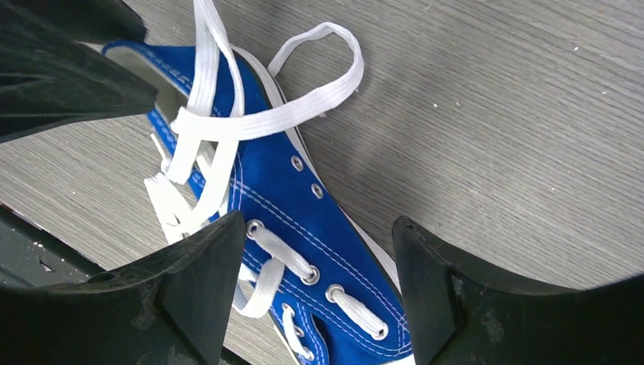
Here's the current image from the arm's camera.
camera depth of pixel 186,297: 8.8 centimeters.
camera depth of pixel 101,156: 24.1 centimeters.
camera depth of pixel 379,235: 20.7 centimeters.
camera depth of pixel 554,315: 4.8 centimeters.
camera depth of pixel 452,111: 18.2 centimeters.
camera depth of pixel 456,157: 18.7 centimeters.
